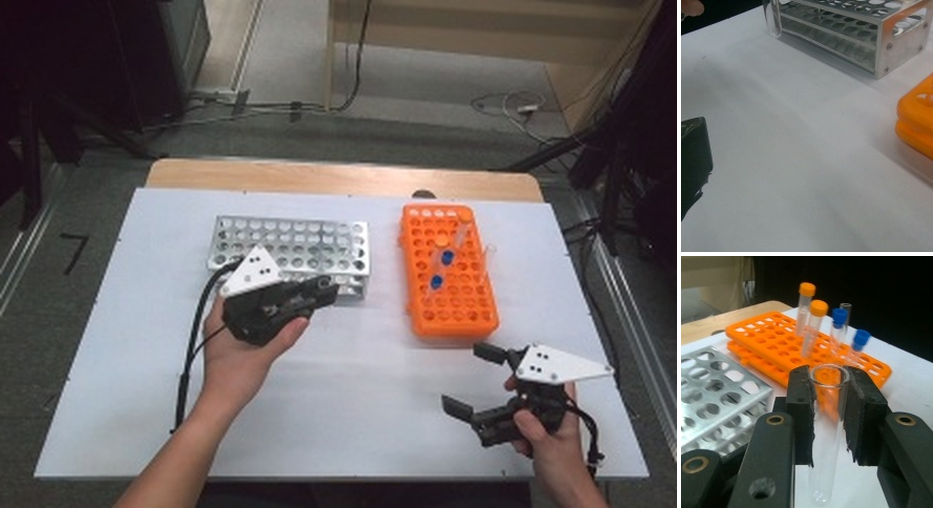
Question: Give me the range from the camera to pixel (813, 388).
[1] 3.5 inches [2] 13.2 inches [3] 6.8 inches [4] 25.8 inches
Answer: 1

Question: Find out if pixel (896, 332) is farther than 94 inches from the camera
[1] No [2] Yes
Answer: 1

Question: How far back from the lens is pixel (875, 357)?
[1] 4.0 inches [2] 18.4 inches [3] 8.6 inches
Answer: 2

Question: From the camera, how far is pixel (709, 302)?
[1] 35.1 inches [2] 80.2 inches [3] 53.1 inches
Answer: 2

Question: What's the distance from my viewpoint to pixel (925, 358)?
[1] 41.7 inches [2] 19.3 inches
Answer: 1

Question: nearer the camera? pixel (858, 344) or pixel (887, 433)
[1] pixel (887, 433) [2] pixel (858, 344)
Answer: 1

